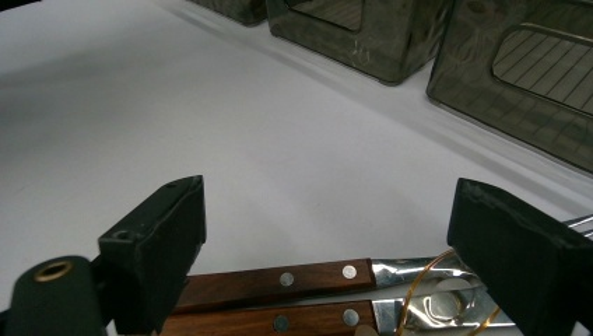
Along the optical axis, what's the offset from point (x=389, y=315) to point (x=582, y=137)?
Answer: 36 millimeters.
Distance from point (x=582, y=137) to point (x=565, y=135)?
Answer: 7 millimeters.
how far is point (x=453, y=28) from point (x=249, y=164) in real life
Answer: 141 millimeters.
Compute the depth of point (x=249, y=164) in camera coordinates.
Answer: 186 millimeters.
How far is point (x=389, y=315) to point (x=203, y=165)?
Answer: 131 millimeters.
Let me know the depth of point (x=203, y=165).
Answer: 188 millimeters.
